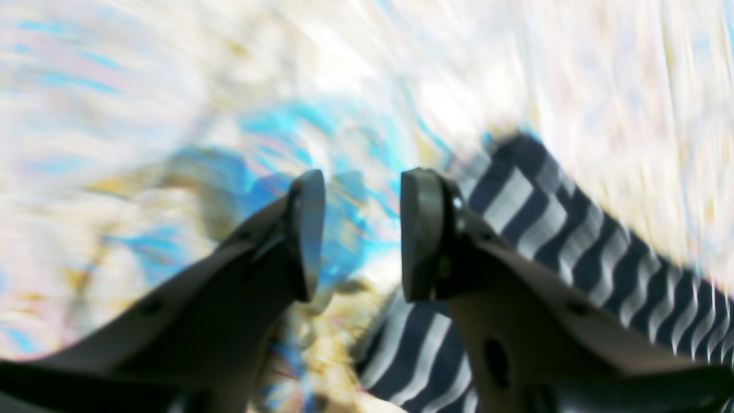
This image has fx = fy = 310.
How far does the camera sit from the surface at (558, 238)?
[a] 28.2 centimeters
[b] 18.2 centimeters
b
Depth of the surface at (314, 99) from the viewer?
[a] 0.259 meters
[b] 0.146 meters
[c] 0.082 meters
b
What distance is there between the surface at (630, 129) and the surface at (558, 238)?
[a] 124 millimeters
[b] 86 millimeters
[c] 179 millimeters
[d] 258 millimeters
b
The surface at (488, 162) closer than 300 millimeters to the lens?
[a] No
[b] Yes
b
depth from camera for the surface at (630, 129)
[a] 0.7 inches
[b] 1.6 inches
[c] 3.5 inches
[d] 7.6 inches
d
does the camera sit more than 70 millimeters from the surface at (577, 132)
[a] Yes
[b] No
a
